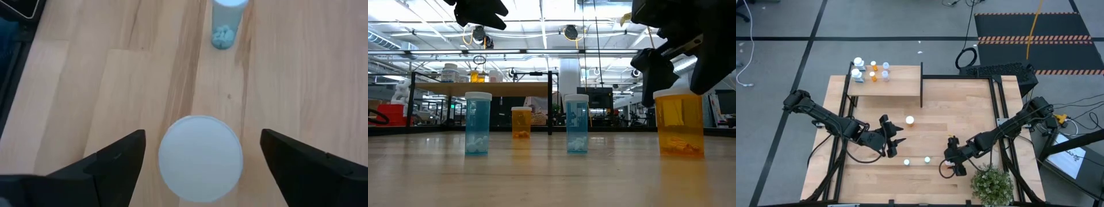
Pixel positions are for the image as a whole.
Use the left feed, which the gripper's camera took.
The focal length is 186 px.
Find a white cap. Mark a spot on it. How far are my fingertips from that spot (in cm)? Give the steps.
Where the fingertips would meet: pixel (202, 136), depth ≈ 10.9 cm
White cap: pixel (200, 158), depth ≈ 9.6 cm
Forward = object depth - fingertip depth = 9.6 - 10.9 = -1.3 cm
Right of the fingertips ≈ -0.2 cm
Down from the fingertips ≈ 0.9 cm
Distance = sqrt(forward^2 + right^2 + down^2) = sqrt((-1.3)^2 + (-0.2)^2 + 0.9^2) = 1.6 cm
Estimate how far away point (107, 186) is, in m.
0.065
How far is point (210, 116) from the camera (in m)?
0.167
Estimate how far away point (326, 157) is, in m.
0.069
